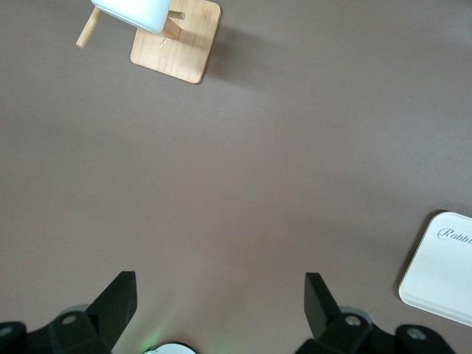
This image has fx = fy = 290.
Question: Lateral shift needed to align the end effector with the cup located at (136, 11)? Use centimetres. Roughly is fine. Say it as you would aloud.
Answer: left by eleven centimetres

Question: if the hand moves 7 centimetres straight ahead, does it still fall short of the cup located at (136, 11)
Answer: yes

